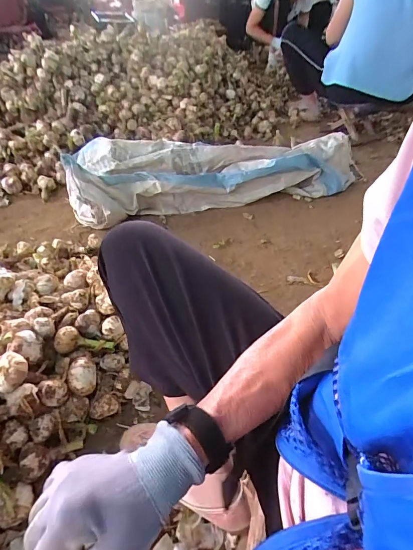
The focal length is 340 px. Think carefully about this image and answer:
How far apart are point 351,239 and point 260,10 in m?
1.586

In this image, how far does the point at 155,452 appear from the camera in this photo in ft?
0.883

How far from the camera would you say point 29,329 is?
23.20 inches

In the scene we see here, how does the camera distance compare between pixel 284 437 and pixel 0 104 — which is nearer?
pixel 284 437

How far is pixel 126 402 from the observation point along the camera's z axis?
646 mm

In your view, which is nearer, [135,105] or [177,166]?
[177,166]

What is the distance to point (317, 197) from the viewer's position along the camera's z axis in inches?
48.26

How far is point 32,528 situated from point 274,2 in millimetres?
2525

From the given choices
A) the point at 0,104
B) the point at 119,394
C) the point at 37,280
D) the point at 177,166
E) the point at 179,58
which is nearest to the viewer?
the point at 119,394

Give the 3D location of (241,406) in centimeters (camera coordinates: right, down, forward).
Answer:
(3.0, 11.5, 29.6)

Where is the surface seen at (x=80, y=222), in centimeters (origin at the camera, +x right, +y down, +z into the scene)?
(-39.3, -16.4, 106.0)

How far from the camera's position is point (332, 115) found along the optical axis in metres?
1.668

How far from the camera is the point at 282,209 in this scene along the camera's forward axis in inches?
46.18

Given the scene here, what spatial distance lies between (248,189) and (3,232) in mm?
776

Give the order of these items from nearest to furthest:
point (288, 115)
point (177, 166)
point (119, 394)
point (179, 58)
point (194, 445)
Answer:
point (194, 445) < point (119, 394) < point (177, 166) < point (179, 58) < point (288, 115)

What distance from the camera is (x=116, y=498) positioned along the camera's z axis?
0.236 meters

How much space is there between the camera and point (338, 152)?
1263mm

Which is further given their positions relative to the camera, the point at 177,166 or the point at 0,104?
the point at 0,104

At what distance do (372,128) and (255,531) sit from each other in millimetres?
1796

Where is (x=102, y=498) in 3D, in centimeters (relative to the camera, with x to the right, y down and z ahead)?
(-7.2, 15.4, 23.3)

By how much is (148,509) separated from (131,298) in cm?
25.0

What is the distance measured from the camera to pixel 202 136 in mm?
1439

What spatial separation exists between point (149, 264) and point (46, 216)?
0.834 metres
